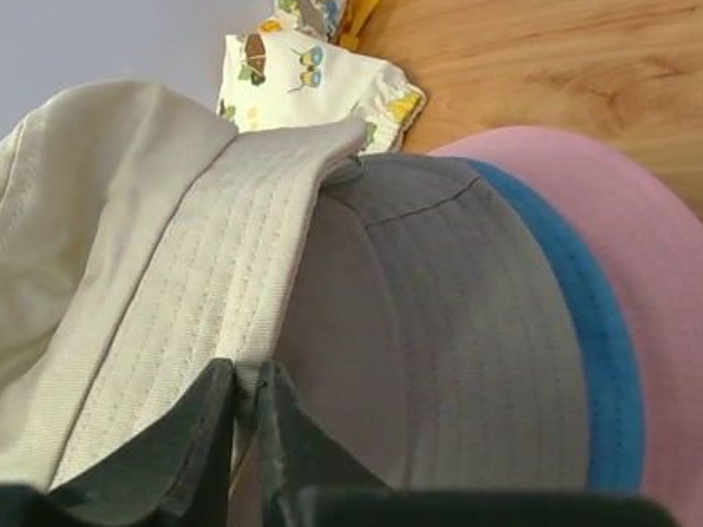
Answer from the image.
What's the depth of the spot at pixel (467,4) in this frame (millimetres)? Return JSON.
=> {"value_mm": 627}
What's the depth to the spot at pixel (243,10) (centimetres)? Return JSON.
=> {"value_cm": 80}
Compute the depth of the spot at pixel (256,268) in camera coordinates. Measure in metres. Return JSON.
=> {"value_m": 0.16}
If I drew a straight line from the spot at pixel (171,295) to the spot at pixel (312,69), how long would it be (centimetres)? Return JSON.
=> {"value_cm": 56}
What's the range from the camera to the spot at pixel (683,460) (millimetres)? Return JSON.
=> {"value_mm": 215}
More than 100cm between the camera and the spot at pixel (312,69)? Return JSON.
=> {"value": false}
